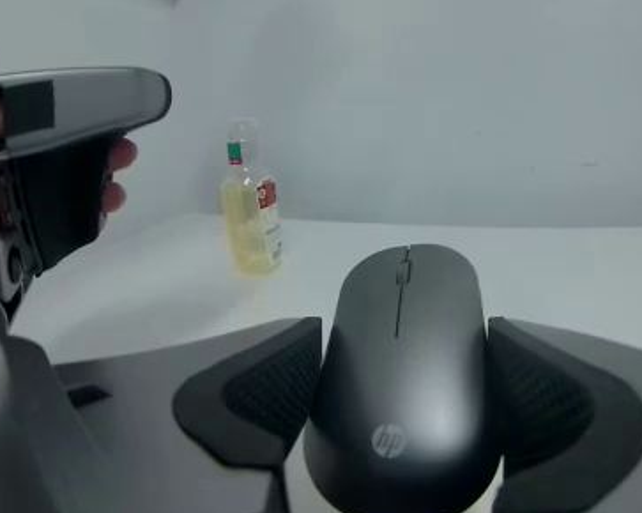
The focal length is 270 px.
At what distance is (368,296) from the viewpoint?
10.3 cm

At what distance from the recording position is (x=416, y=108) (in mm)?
524

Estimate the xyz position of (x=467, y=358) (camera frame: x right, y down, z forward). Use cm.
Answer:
(4.7, 3.7, 8.2)

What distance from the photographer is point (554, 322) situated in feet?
0.724

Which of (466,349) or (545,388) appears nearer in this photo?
(545,388)

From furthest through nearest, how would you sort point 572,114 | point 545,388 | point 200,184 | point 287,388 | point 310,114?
point 200,184 → point 310,114 → point 572,114 → point 287,388 → point 545,388

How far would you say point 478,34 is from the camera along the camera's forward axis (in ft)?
1.256

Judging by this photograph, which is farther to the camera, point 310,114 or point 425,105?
point 310,114

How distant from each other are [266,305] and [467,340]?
28.7 centimetres

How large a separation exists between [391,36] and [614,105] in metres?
0.571

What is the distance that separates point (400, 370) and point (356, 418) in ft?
0.063

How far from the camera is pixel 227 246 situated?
51.2 cm

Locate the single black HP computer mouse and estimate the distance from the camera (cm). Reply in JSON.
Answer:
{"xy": [404, 345], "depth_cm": 8.4}

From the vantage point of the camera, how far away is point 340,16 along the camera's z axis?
1.645ft

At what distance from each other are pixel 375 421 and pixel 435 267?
5.9 centimetres

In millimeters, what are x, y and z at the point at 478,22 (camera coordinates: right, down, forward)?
(320, -508, 369)

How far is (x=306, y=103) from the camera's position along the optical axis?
64.0cm

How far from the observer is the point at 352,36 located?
20.12 inches
